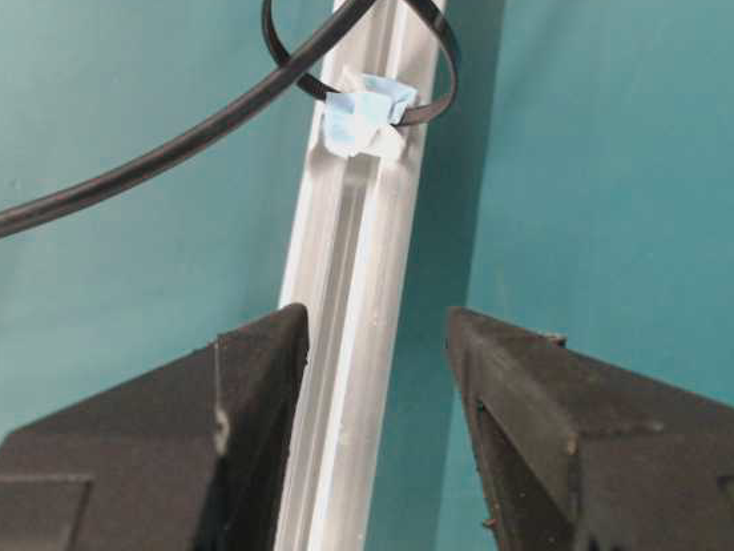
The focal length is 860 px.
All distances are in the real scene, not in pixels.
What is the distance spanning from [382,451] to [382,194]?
68mm

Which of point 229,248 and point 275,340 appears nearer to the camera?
point 275,340

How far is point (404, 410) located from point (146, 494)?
164mm

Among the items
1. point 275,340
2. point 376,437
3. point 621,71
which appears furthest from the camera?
point 621,71

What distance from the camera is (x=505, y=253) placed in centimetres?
24.7

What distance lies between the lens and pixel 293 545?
0.669 feet

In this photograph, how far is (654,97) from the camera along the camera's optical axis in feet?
0.87

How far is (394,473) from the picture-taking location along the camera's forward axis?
0.23 meters

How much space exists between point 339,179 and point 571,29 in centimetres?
9.7

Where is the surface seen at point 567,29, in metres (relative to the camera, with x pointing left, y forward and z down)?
(-0.061, 0.269, -0.075)

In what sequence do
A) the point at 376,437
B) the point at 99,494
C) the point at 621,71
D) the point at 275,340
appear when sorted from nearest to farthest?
the point at 99,494
the point at 275,340
the point at 376,437
the point at 621,71

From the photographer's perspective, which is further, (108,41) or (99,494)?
(108,41)

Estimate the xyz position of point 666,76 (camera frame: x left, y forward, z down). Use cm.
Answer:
(-9.2, 26.8, -6.1)

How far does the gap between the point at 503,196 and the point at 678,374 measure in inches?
2.76

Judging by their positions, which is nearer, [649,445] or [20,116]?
[649,445]

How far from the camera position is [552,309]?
0.800ft

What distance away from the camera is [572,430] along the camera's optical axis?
0.276ft

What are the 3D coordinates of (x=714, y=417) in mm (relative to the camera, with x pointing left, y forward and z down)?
(-35, 86, 14)

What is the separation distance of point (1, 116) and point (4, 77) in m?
0.01

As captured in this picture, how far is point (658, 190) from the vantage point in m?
0.26

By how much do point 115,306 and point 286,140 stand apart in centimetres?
6.7

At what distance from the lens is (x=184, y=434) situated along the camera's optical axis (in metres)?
0.08

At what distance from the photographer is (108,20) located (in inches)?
10.02
